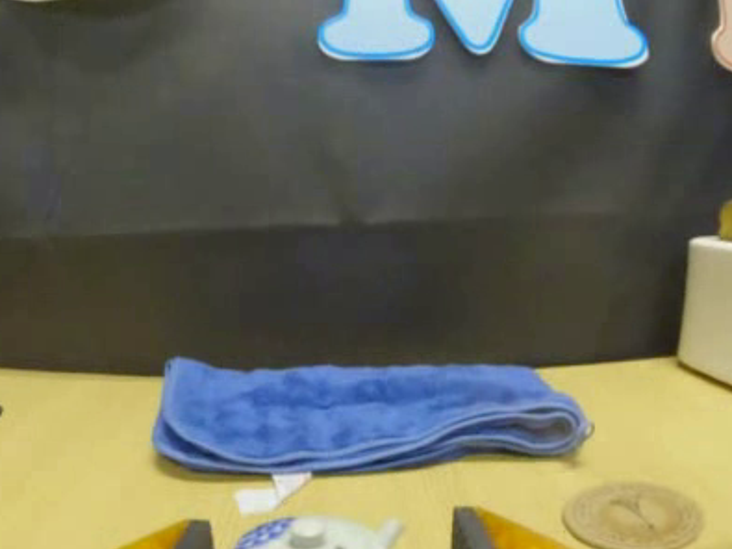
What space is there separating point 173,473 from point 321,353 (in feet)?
0.855

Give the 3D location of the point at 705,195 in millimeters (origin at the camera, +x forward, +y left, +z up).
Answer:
(625, -409, 104)

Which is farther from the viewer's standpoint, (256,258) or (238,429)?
(256,258)

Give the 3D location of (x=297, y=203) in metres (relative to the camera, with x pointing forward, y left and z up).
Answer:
(0.607, 0.071, 0.084)

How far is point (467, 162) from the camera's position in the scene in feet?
2.028

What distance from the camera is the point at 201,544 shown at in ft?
0.417

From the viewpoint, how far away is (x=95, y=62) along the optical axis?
55.7 cm

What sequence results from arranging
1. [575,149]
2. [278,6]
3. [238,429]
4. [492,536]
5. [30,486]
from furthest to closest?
[575,149], [278,6], [238,429], [30,486], [492,536]

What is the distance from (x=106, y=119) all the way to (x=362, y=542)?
0.542 m

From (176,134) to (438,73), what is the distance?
288 mm

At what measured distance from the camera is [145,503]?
0.370 meters

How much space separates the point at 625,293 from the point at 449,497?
15.64 inches

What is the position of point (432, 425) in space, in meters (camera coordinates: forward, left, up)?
(0.454, -0.054, -0.136)

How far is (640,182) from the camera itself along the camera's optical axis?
0.633 meters

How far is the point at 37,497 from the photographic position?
0.356 metres

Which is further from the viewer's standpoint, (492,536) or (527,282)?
(527,282)

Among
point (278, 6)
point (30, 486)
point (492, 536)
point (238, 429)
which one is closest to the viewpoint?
point (492, 536)

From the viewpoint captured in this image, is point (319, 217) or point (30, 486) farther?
point (319, 217)

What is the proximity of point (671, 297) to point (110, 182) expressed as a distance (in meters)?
0.663

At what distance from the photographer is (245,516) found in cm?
36.4

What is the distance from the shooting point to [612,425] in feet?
1.600

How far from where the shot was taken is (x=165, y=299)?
2.034 feet

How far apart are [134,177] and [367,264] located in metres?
0.270
